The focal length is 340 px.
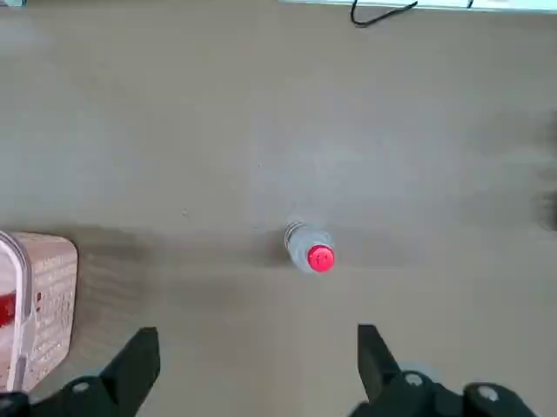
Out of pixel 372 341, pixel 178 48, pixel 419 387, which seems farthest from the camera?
pixel 178 48

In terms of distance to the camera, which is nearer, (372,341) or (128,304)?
(372,341)

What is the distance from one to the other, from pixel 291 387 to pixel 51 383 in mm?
440

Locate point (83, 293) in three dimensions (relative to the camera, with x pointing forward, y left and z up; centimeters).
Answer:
(61.0, 35.7, -15.2)

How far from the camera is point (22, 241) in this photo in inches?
18.12

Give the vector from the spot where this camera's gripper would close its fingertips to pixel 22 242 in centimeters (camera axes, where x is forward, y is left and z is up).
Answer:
(30.0, 34.2, 1.0)

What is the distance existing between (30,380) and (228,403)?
31.9 centimetres

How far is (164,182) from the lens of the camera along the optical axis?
60.7cm

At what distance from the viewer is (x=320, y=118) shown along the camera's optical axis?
60.8 centimetres

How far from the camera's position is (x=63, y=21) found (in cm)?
59.8

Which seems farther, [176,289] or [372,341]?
[176,289]

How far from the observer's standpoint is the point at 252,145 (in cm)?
60.8

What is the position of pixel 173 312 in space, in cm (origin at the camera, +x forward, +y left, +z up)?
(61.5, 19.4, -18.8)

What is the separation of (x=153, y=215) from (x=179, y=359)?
0.270m

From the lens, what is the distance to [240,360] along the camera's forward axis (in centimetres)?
61.8

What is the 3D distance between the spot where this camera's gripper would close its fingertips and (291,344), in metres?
0.503

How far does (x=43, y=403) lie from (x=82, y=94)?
63.6 centimetres

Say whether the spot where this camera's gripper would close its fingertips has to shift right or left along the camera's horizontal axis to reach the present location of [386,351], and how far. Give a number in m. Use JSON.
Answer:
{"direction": "right", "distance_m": 0.046}

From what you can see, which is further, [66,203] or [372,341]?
[66,203]

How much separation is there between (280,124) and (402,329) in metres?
0.438

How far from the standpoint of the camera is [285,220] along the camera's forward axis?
2.009 feet

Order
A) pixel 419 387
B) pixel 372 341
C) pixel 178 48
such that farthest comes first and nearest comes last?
pixel 178 48 → pixel 372 341 → pixel 419 387

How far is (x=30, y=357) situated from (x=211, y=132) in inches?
17.18

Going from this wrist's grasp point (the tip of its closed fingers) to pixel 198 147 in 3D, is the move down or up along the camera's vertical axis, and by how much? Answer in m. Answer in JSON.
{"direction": "up", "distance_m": 0.168}

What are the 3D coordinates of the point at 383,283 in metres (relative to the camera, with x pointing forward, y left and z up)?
(0.618, -0.190, -0.136)

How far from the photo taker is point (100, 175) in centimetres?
60.5

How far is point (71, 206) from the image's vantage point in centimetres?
60.6
